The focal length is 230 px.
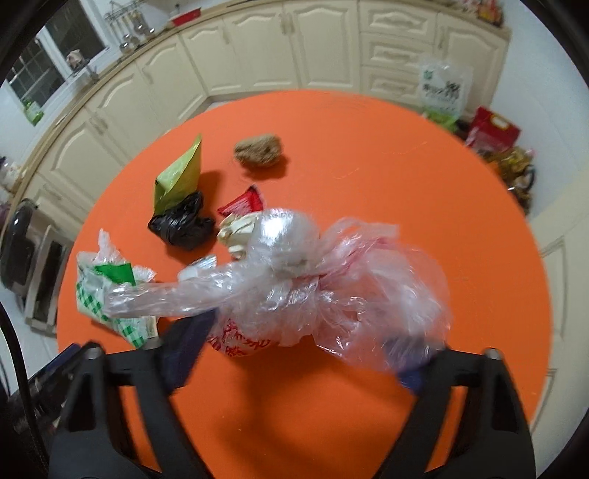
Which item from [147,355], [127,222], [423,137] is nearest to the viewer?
[147,355]

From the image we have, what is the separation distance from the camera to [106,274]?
132 mm

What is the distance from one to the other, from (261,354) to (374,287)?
3.44 inches

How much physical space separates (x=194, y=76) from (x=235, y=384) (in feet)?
6.250

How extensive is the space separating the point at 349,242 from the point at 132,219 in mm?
226

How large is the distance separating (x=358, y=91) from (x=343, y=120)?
4.228ft

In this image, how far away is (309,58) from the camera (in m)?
1.046

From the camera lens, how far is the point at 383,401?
3.98 inches

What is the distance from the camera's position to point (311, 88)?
49.66 inches

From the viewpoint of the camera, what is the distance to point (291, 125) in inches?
8.28

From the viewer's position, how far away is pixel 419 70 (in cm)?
84.3

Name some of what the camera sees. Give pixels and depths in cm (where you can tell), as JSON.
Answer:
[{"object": "white shopping bag", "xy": [441, 88], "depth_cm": 79.6}, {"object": "red bag", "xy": [493, 129]}, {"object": "white door", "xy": [563, 258]}, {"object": "crumpled clear plastic bag", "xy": [313, 279]}]

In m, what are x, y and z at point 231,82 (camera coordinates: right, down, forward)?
(-0.456, -1.154, 1.363)

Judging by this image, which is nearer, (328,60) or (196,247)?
(196,247)

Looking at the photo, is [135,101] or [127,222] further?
[135,101]

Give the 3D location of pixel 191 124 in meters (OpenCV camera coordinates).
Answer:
(-0.136, -0.152, 0.256)

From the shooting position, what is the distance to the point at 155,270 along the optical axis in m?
0.167

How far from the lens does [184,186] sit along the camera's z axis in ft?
0.525
